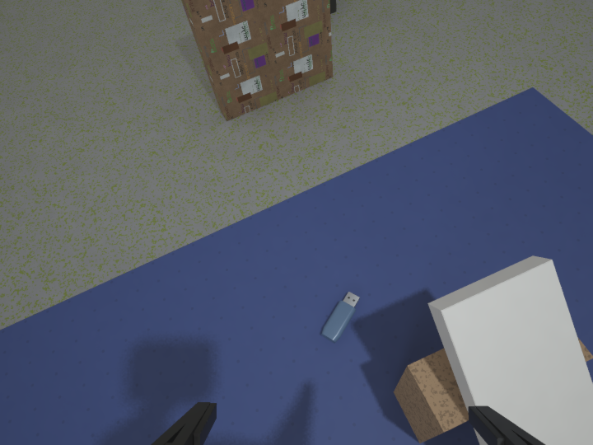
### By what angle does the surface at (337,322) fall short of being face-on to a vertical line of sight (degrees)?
~0 degrees

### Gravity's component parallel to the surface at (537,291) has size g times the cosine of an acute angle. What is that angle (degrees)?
~52 degrees

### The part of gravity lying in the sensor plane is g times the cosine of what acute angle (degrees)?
~58 degrees

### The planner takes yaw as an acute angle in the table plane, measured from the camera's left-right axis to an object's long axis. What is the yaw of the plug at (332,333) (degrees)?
~57 degrees

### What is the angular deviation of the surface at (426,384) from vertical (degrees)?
~90 degrees

